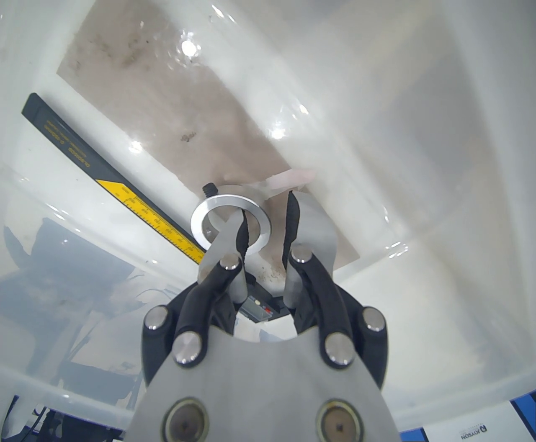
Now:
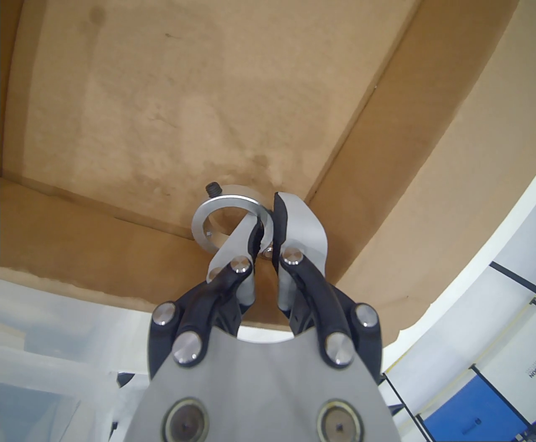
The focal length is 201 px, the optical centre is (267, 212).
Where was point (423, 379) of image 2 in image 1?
hidden
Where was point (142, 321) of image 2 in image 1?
hidden
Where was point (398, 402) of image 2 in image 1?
hidden
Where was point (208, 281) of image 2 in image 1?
on the gripper
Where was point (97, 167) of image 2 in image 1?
[463, 157]
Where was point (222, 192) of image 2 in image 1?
moved
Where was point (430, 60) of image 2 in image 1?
out of view
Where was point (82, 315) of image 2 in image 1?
hidden
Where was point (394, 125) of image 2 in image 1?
out of view
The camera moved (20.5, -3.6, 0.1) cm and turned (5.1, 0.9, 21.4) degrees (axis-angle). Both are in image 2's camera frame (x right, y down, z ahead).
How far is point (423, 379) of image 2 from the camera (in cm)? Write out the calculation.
In image 1: hidden, so can't triangulate
Depth ≈ 221.6 cm
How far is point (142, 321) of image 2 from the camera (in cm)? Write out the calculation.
In image 1: hidden, so can't triangulate
Depth ≈ 18.2 cm
